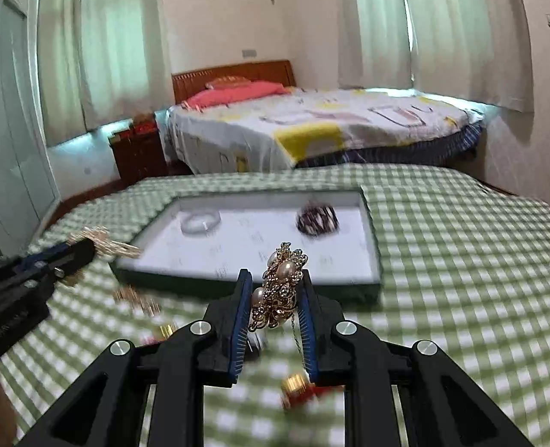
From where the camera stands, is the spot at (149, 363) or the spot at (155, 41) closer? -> the spot at (149, 363)
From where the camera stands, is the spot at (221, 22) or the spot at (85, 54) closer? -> the spot at (85, 54)
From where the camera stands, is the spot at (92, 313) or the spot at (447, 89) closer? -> the spot at (92, 313)
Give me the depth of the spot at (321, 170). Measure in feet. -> 2.0 feet
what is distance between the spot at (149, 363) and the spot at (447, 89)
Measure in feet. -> 6.1 feet
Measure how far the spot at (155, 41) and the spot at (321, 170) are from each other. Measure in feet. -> 7.7 feet
